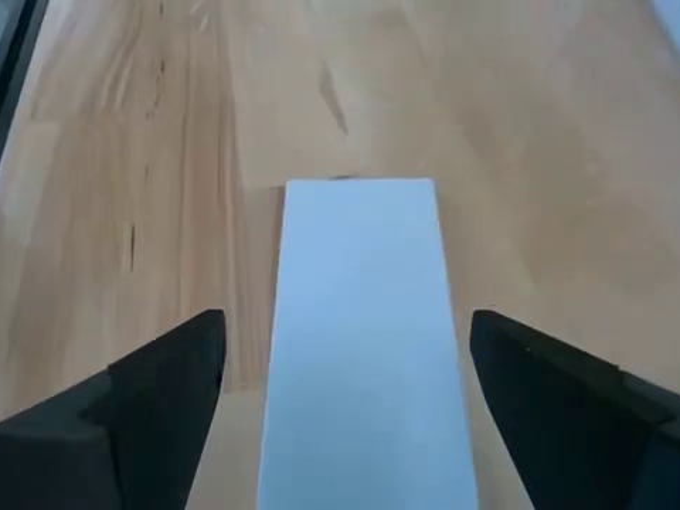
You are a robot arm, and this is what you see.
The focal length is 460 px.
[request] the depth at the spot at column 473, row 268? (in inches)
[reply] approx. 5.8 inches
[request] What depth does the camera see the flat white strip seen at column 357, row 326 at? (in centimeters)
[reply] approx. 12.9 centimeters
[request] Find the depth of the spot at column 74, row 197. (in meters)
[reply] approx. 0.164 meters
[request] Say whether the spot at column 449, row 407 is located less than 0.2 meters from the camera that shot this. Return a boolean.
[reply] true
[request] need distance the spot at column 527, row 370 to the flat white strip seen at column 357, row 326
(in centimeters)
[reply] approx. 5.2 centimeters
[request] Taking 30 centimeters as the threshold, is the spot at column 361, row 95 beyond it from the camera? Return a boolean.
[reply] false
